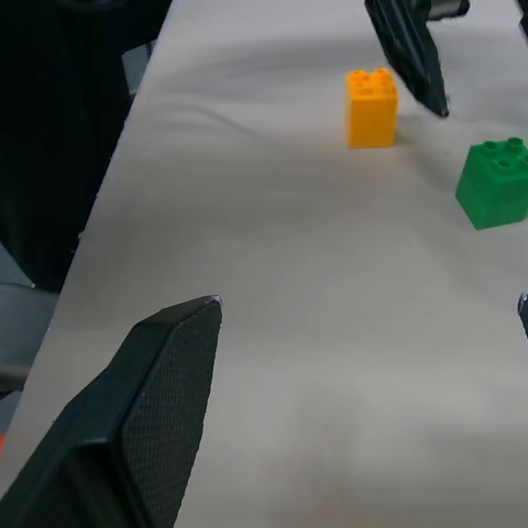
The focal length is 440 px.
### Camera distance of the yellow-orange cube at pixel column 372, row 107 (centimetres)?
Around 26.7 centimetres

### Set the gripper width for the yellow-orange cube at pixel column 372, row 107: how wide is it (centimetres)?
Around 3.2 centimetres

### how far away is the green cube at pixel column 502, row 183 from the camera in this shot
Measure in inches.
Around 8.7 inches

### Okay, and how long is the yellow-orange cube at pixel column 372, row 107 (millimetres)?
Around 46 millimetres

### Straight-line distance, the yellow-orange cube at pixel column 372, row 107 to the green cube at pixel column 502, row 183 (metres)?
Around 0.095 metres

